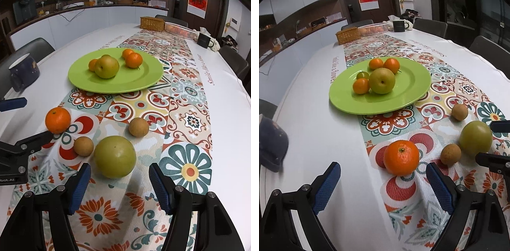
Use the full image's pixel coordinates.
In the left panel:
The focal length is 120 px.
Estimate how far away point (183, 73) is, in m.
0.260
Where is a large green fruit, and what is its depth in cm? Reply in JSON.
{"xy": [114, 156], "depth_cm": 11.3}
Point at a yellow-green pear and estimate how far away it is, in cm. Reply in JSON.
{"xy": [106, 66], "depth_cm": 19.8}
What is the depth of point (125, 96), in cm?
21.1
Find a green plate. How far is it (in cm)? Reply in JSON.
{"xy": [137, 81], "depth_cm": 21.2}
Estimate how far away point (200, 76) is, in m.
0.262
